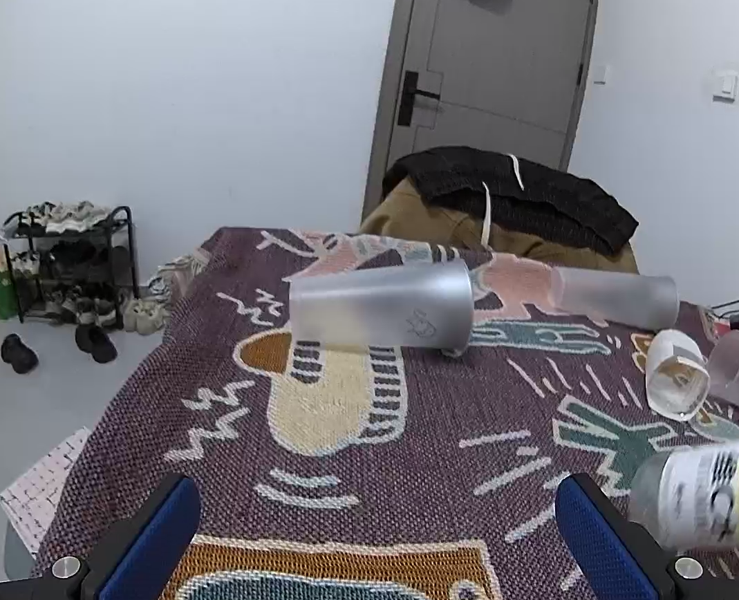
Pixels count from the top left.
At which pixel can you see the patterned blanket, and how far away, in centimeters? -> column 344, row 493, 23 cm
